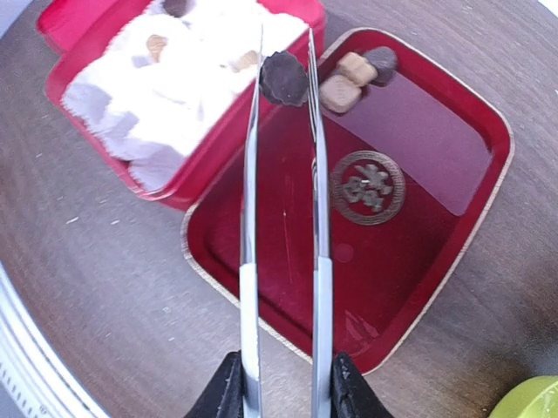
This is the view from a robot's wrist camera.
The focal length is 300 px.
Does the spot at pixel [350, 293] lie farther from the camera than the spot at pixel [99, 78]?
1: Yes
2: No
2
What is the true 3D distance from the spot at pixel [352, 231] to the spot at pixel [312, 305]?
1: 5.9 cm
2: 20.0 cm
3: 36.8 cm
4: 10.9 cm
1
Say the depth of the spot at pixel [296, 246].
1: 39.5 cm
2: 20.6 cm
2
